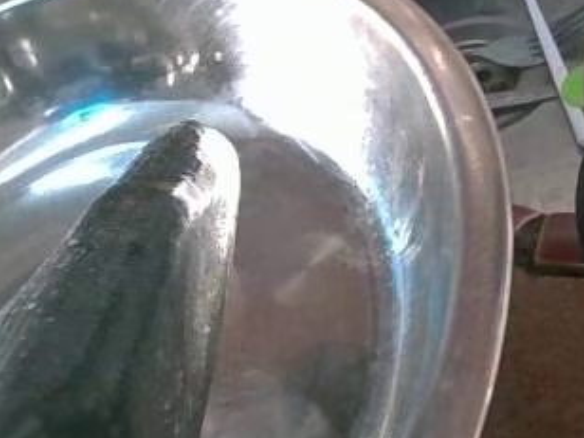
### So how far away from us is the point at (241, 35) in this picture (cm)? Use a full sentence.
From the viewpoint of this photo, the point at (241, 35) is 15.2 centimetres away.

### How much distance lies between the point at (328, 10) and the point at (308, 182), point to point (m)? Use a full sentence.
Going straight from the point at (328, 10) to the point at (308, 182) covers 0.033 metres.

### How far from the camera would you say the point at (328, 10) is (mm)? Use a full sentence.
In this image, the depth of the point at (328, 10) is roughly 135 millimetres.

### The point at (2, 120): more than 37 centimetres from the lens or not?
Nope.

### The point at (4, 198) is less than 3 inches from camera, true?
Nope.

